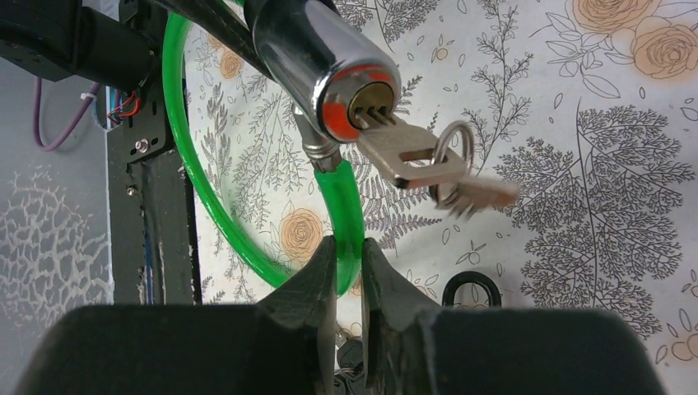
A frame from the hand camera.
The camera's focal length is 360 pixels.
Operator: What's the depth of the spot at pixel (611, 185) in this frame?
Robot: Roughly 18.2 centimetres from the viewpoint.
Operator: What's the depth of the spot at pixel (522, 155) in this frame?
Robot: Roughly 20.3 centimetres from the viewpoint.
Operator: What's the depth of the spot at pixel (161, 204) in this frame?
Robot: Roughly 34.6 centimetres from the viewpoint.
